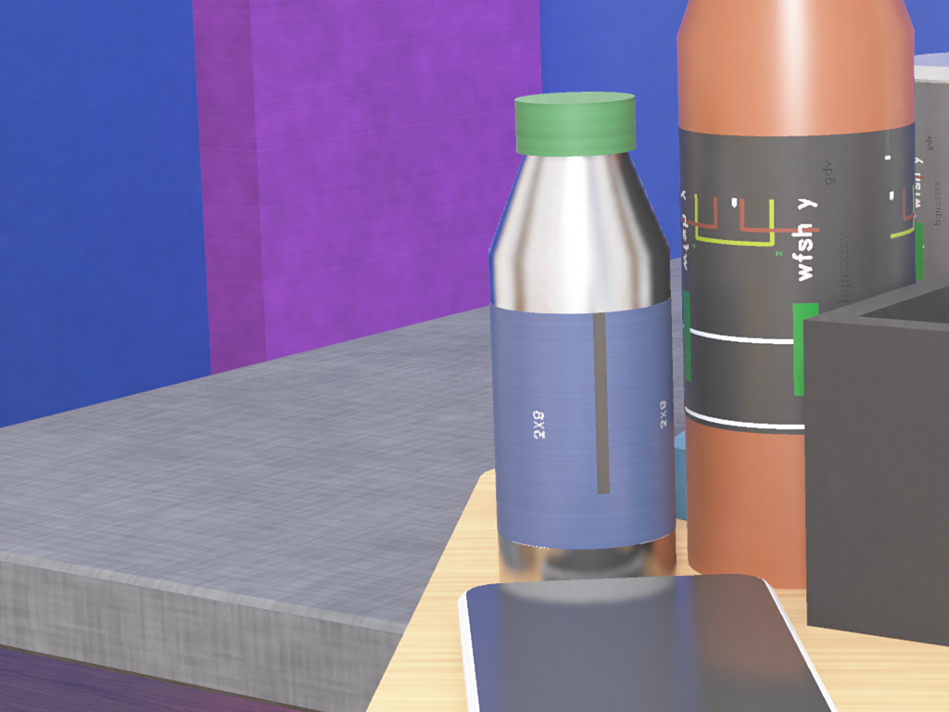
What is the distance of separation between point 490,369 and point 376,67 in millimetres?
2124

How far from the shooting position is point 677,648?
2.118 ft

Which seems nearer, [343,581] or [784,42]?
[784,42]

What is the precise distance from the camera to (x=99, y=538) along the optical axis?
2.646 feet

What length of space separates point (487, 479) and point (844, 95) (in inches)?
8.03

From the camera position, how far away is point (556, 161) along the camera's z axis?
2.304 ft

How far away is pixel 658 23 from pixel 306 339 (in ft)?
2.48

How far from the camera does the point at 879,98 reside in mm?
706

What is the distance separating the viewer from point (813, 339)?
2.216 ft

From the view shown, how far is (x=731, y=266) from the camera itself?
714 mm

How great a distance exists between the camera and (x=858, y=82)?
70.2 centimetres

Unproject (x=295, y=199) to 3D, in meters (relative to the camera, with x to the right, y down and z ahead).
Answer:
(-0.191, -0.166, 3.044)

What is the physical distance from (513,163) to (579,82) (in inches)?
11.56

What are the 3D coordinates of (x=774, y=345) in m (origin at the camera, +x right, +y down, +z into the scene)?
(0.075, -0.003, 0.712)

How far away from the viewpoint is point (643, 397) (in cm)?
70.8

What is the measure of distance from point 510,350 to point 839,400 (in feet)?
0.28

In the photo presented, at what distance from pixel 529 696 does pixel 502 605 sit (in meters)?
0.07

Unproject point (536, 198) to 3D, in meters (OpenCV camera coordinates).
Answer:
(0.015, -0.039, 0.703)

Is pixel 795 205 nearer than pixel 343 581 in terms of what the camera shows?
Yes

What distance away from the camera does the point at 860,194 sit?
2.318 ft
